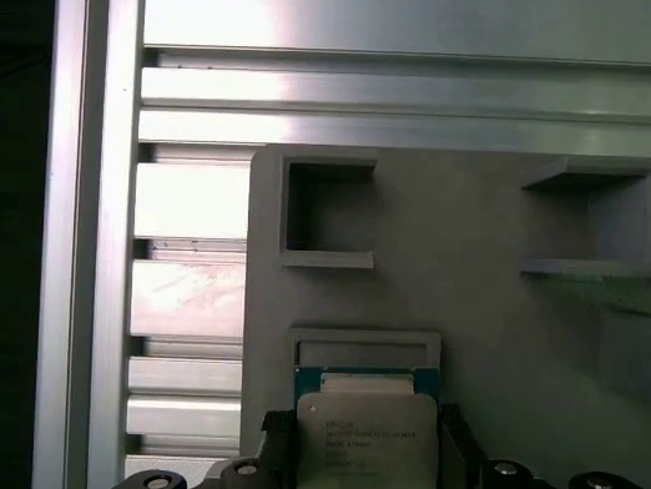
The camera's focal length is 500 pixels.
Looking through the camera, pixel (x=16, y=297) is about 1.061 metres away.
Measured from the camera, pixel (x=18, y=440) is 1.052 metres away.
Pixel (x=620, y=242) lies at roughly 0.171 metres from the camera.
The Euclidean distance from pixel (x=223, y=228) to pixel (x=57, y=74) measures 0.095 metres.
By my estimate, pixel (x=57, y=74) is 0.205 metres from the camera.
